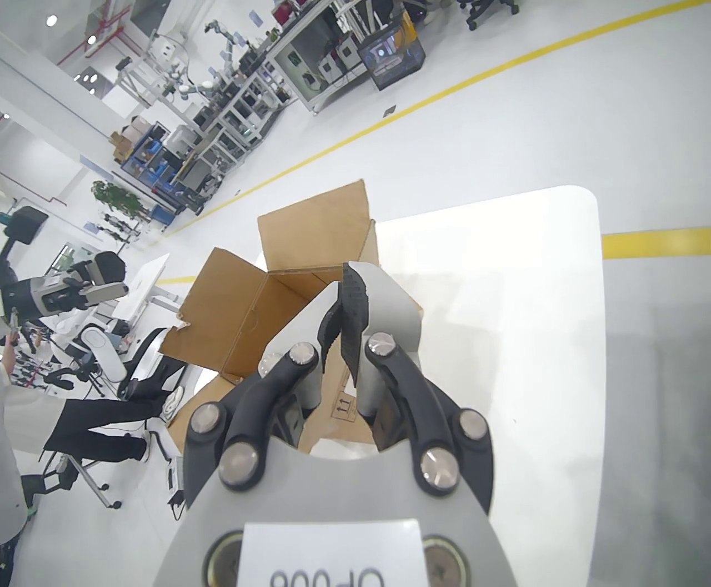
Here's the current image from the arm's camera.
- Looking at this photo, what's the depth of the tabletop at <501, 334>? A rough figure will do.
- 0.4 metres
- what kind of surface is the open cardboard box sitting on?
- a white table
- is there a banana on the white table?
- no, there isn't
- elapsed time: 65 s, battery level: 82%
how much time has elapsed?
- 65 s
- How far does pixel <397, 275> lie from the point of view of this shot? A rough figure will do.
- 0.6 metres
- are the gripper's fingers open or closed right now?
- closed, or very nearly
